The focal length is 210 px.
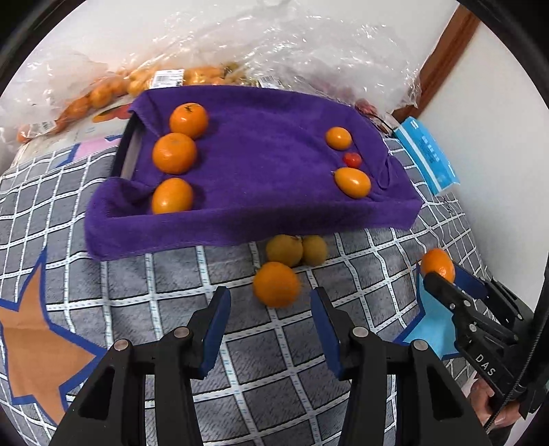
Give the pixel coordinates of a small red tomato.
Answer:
(352,159)

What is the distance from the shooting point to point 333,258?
18.9 cm

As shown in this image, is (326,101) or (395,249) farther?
(326,101)

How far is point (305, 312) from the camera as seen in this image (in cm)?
15.7

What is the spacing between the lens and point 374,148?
0.259 meters

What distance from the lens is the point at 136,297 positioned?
12.6 cm

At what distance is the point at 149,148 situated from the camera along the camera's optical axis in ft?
0.579

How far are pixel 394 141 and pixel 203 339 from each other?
422mm

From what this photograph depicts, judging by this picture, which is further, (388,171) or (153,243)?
(388,171)

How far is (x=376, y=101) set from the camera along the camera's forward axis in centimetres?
36.8

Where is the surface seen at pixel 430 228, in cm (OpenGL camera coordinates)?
(23.0, 1.4, -24.2)

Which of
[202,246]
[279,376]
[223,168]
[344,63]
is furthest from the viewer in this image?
[344,63]

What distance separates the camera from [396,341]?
0.157m

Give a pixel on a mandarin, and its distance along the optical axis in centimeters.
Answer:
[276, 284], 13.8 centimeters

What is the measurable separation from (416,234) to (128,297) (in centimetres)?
32.1

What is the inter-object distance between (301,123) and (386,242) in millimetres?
191

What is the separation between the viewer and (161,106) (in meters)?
0.200

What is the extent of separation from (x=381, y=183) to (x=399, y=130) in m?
0.197

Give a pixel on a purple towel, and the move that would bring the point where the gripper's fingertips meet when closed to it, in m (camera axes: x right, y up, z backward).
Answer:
(260,165), offset (-0.010, 0.110, -0.078)

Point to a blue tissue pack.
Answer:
(425, 154)

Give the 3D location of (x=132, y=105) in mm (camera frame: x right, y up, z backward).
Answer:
(-160, 153, -167)
